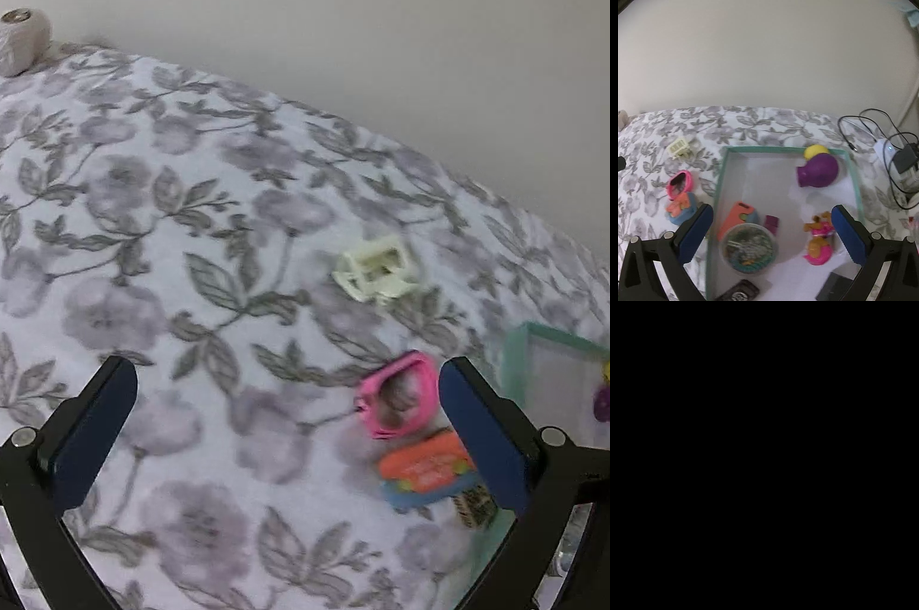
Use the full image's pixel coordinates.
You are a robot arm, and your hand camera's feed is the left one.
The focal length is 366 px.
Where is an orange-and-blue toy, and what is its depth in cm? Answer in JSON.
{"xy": [424, 472], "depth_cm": 17.4}
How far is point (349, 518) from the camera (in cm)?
17.7
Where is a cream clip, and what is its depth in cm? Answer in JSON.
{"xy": [377, 276], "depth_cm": 24.6}
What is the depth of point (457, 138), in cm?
36.8
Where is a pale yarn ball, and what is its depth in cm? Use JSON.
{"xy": [15, 42], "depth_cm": 31.4}
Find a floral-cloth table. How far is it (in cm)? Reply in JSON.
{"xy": [109, 228], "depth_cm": 25.8}
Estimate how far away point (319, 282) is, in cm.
26.3
